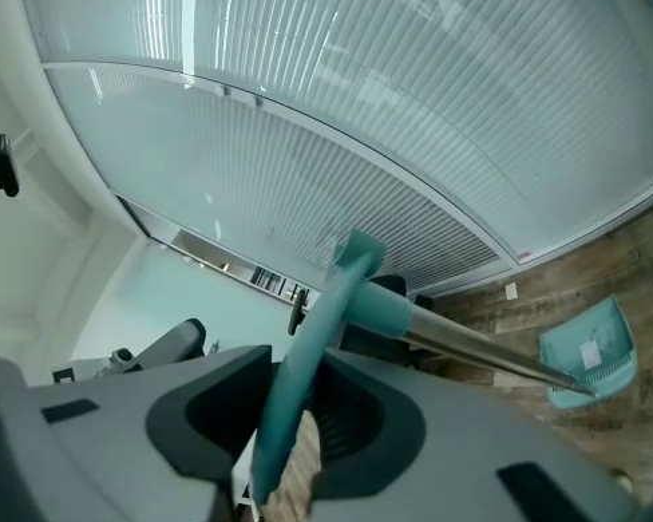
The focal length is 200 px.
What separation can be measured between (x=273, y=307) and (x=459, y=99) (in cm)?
225.9

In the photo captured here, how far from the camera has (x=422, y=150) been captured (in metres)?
0.43

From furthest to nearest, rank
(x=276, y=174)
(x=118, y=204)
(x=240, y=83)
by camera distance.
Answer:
(x=118, y=204)
(x=276, y=174)
(x=240, y=83)

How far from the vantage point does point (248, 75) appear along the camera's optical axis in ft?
1.13

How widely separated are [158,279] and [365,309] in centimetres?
254.4

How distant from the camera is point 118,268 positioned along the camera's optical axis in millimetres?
1632

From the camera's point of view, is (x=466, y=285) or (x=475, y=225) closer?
(x=475, y=225)

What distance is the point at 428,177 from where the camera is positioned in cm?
48.0

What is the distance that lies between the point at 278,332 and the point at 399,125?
2.16 meters

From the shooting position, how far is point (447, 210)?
522 millimetres

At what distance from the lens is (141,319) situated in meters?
1.59

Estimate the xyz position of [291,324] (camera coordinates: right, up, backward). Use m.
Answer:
(-0.175, -0.325, -0.996)

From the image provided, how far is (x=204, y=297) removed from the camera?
194.6 centimetres

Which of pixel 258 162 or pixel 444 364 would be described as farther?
pixel 444 364

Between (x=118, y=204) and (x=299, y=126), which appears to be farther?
(x=118, y=204)

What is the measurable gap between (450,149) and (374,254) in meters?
0.46

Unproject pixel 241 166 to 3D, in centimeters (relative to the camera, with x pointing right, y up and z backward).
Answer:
(-29.4, 33.5, -63.0)

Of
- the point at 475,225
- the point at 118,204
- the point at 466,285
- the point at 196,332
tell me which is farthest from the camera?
the point at 118,204

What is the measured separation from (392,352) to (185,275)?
2.24 meters

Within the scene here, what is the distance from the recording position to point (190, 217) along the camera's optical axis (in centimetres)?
107.9

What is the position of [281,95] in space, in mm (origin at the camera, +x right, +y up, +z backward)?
(-95, 390, -384)

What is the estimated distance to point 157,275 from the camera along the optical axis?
1812 millimetres

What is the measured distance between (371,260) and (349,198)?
1.889 ft
